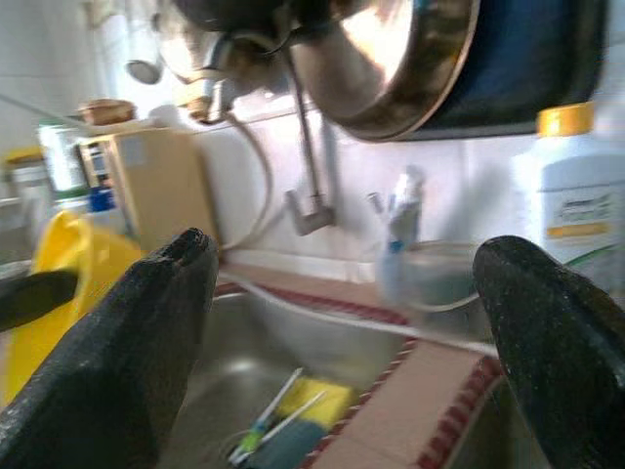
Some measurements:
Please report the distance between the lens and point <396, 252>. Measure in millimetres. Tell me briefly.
Maybe 486 millimeters.
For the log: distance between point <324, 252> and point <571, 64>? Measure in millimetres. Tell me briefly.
Best guess: 417 millimeters.
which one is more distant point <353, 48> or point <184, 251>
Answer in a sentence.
Point <353, 48> is more distant.
